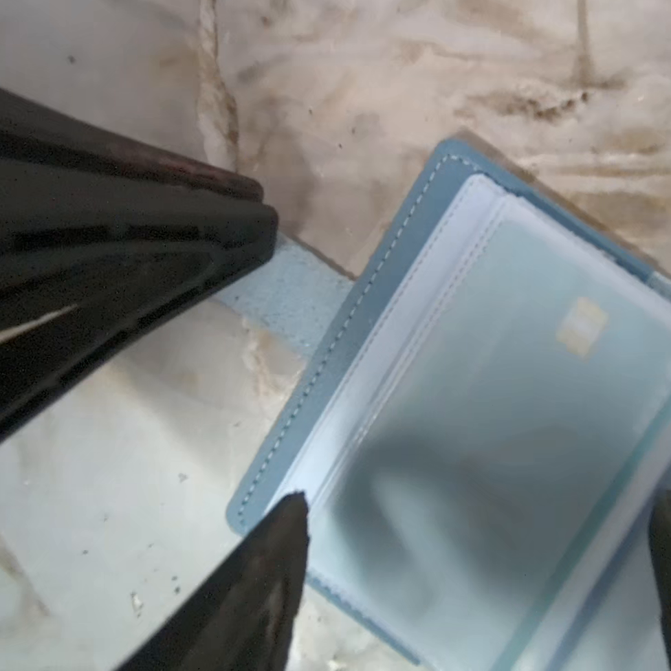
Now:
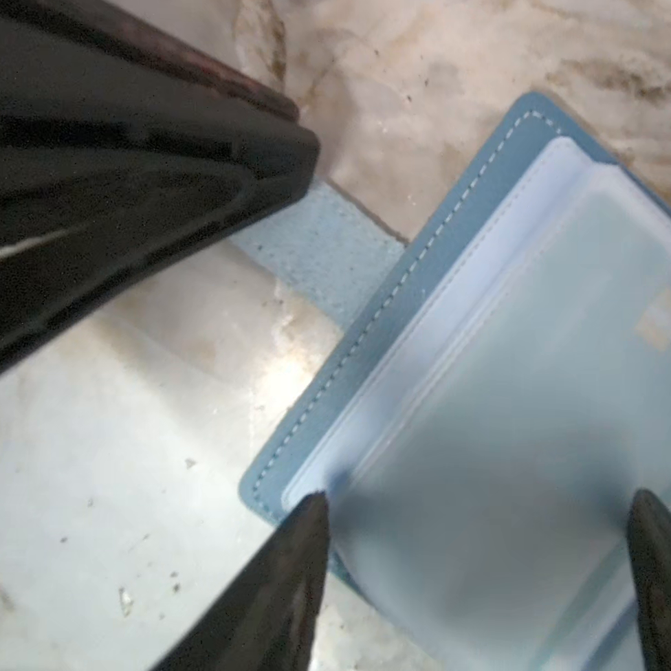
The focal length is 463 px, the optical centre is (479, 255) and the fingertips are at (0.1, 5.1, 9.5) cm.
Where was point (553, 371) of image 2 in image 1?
[487, 382]
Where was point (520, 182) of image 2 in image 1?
[444, 218]
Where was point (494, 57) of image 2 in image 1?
[408, 102]
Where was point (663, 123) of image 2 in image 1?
[562, 138]
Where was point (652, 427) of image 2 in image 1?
[585, 426]
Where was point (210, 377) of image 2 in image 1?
[195, 400]
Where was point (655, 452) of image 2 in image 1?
[593, 449]
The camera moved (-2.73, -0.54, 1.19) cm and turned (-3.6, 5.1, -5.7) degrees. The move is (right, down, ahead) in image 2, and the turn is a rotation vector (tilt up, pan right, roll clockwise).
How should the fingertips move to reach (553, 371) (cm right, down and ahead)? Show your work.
Same point in image 1: (487, 382)
Lens distortion: small
With the camera's turn undone = (487, 382) rotated by (3.6, -5.1, 5.7) degrees = (435, 350)
Shift in x = 435 − 553 = -118 px
Pixels from centre = 435 − 479 = -44 px
Depth = (focal length × move right − pixels from centre × move ahead) / shift = (463 × (-2.73) − (-44) × 1.19) / (-118) = (-1263.99 − (-52.36)) / (-118) = -1211.63 / (-118) = 10.3 cm
Right of the camera ≈ 1.6 cm
Down from the camera ≈ 2.4 cm
Offset = (right, down, depth) − fingertips = (1.6, 2.4, 10.3) − (0.1, 5.1, 9.5) = (1.5, -2.7, 0.8) cm
If I closed now, would that point be between the fingertips? no
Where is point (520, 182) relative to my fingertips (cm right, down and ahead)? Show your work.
Same point in image 1: (444, 218)
Lens distortion: small
With the camera's turn undone = (444, 218) rotated by (3.6, -5.1, 5.7) degrees = (407, 183)
Shift in x = 407 − 520 = -113 px
Pixels from centre = 407 − 479 = -72 px
Depth = (focal length × move right − pixels from centre × move ahead) / shift = (463 × (-2.73) − (-72) × 1.19) / (-113) = (-1263.99 − (-85.68)) / (-113) = -1178.31 / (-113) = 10.4 cm
Right of the camera = (x − centre x) × depth / focal length = (520 − 479) × 10.4 / 463 = 0.9 cm
Down from the camera = (y − centre y) × depth / focal length = (182 − 255) × 10.4 / 463 = -1.6 cm
Offset = (right, down, depth) − fingertips = (0.9, -1.6, 10.4) − (0.1, 5.1, 9.5) = (0.8, -6.7, 0.9) cm
If I closed now, would that point be between the fingertips? no
